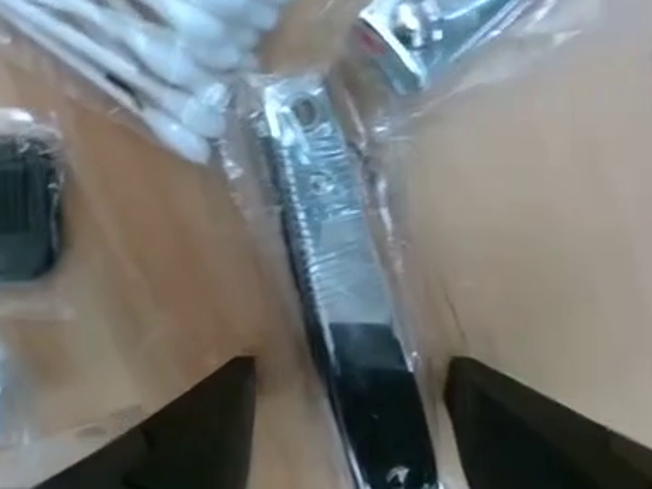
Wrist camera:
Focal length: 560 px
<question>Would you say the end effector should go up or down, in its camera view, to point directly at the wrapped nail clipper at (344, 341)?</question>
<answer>up</answer>
